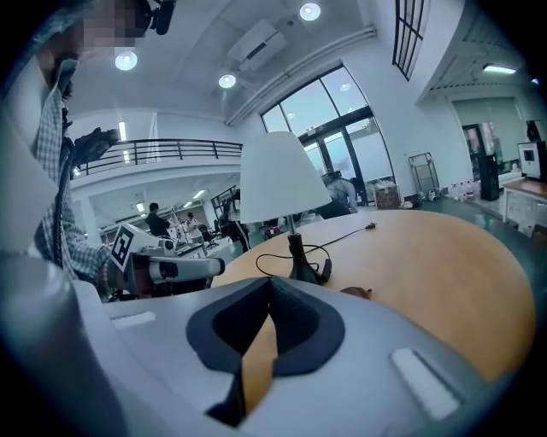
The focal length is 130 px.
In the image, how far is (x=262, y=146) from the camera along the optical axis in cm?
23.5

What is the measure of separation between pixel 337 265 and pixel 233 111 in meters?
5.421

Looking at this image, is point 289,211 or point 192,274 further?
point 289,211

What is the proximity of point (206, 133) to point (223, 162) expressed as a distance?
45.83 inches

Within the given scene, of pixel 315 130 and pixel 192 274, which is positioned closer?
pixel 192 274

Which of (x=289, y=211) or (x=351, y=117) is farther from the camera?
(x=351, y=117)

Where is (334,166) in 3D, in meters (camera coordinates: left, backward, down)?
(-1.827, -3.421, -1.421)

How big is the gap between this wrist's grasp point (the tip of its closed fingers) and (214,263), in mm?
76

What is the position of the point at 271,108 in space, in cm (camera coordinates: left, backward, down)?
(2.2, -381.9, -375.6)

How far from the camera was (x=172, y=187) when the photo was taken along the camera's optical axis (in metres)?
3.237

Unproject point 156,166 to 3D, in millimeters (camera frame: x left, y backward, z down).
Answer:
(2874, -2470, -1215)

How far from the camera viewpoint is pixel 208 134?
356.8 centimetres

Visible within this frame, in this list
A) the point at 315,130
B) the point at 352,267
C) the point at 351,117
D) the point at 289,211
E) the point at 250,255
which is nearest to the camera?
the point at 289,211

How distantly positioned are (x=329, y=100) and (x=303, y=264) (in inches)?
179.23

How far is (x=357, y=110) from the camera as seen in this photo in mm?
2507

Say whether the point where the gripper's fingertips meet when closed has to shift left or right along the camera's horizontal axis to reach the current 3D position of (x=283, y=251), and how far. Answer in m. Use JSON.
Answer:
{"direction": "right", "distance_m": 0.058}

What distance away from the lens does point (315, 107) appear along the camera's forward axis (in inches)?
122.05

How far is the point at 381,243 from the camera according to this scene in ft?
1.103

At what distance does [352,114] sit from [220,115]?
4298 mm

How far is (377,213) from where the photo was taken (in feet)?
1.891

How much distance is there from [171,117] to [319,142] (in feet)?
14.975

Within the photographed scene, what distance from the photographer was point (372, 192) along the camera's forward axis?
117.78 inches

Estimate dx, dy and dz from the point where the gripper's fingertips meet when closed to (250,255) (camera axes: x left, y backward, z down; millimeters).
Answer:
(99, -520, 154)

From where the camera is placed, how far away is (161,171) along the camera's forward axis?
2.620 meters

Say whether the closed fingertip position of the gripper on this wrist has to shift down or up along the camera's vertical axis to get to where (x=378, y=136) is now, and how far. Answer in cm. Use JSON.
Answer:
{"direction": "up", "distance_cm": 209.8}

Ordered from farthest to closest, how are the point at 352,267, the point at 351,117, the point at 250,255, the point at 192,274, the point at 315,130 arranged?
the point at 315,130
the point at 351,117
the point at 250,255
the point at 352,267
the point at 192,274

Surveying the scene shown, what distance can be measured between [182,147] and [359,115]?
500.1 cm
